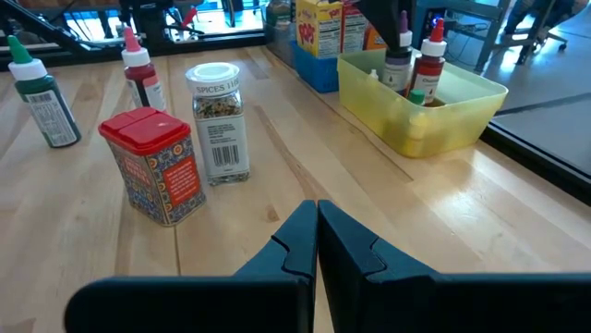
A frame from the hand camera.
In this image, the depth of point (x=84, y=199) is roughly 283 mm.
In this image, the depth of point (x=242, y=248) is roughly 238 mm.
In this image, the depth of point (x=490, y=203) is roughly 279 mm.
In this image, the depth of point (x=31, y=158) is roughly 334 mm.
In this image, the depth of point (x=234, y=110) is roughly 257 mm.
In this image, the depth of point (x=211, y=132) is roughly 262 mm.
